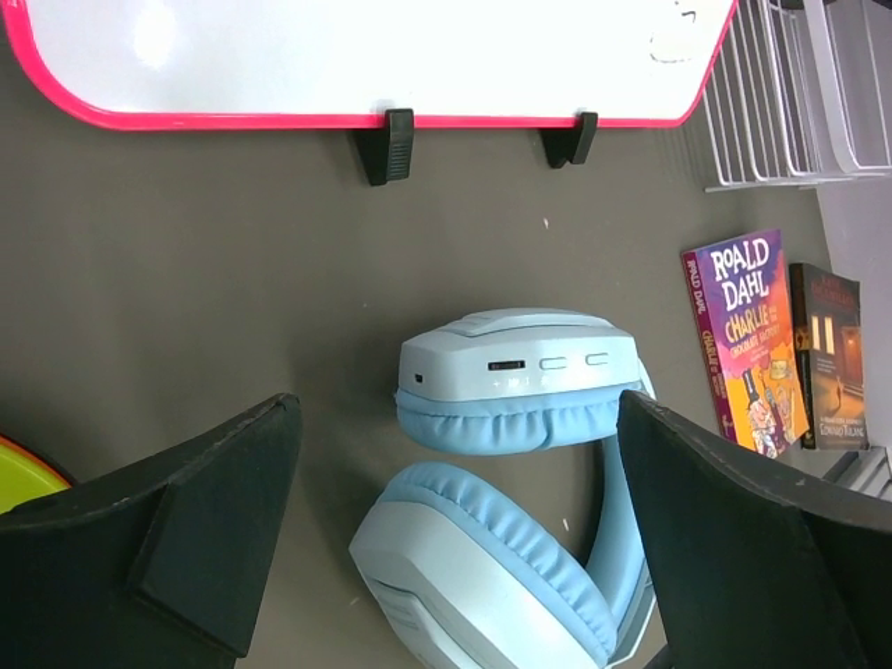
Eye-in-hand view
Seen from the wrist camera, is moving the headphones at (475, 586) toward the whiteboard at (121, 63) a move to the right or to the left?

left

Going by the picture alone, is the whiteboard at (121, 63) up or down from the headphones at (475, 586)? One word.

up

